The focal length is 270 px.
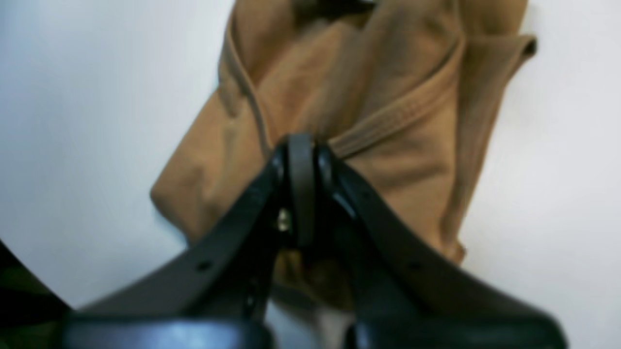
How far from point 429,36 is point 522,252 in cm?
10.5

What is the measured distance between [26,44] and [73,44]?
0.176 feet

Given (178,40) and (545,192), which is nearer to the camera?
(545,192)

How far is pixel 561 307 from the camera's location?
0.347 ft

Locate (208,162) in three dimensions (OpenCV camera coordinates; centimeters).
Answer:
(-5.5, -0.7, 14.4)

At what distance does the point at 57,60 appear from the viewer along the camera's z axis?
8.14 inches

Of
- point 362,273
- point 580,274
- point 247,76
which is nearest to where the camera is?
point 362,273

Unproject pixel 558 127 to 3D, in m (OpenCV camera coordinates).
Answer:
(0.115, -0.022, 0.122)

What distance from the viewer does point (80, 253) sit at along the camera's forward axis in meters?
0.163

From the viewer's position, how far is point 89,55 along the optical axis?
20.1 cm

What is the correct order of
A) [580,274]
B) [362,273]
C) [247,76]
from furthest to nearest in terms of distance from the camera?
[247,76]
[580,274]
[362,273]

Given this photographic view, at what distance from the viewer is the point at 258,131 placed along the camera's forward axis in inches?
5.71

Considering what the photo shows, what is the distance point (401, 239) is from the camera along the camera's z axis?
66mm

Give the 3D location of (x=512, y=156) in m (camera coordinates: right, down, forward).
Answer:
(0.093, -0.009, 0.123)

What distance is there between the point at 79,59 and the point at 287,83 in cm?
17.8

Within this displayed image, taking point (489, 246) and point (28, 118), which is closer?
point (489, 246)

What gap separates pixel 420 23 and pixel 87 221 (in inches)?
8.77

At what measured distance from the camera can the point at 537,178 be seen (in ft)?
0.389

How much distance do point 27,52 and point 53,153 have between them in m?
0.106

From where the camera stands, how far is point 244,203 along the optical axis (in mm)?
81

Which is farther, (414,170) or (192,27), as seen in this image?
(192,27)

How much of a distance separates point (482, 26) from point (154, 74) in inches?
7.85

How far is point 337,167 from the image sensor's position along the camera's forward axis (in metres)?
0.099
